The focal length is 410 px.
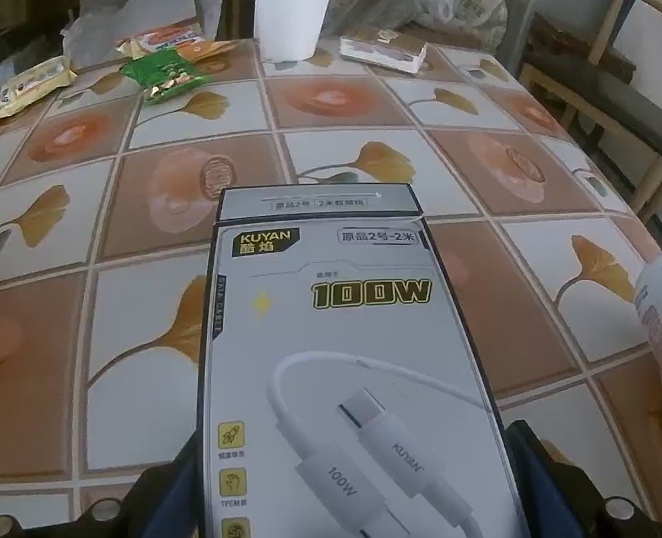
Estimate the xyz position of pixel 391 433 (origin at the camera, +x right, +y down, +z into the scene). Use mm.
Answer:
(14, 40, 93)

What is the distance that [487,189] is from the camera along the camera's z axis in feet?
0.75

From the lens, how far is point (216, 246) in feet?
0.46

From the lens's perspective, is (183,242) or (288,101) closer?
(183,242)

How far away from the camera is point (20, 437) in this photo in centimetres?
11.0

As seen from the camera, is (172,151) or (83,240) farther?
(172,151)

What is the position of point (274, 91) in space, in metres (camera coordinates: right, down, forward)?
(-0.045, -0.138, 0.297)

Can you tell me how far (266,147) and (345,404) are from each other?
18.0 cm

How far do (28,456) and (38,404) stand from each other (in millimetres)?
21

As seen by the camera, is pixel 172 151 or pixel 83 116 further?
pixel 83 116

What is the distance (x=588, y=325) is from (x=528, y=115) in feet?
0.80

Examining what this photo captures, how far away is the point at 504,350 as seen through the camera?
0.15m

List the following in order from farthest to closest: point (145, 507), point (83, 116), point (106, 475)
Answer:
1. point (83, 116)
2. point (106, 475)
3. point (145, 507)

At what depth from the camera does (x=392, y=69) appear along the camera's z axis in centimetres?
35.3

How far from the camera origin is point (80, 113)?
0.903 feet

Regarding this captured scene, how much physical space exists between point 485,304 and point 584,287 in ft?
0.21

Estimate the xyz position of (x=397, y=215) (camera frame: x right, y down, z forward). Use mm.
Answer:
(25, -21, 154)

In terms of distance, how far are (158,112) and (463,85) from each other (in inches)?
10.59

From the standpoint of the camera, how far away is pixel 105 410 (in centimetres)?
12.3

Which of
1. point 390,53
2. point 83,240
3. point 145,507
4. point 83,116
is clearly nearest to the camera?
point 145,507

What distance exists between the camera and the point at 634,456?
0.12 metres

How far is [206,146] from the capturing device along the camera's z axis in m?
0.24

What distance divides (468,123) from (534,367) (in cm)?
21.0
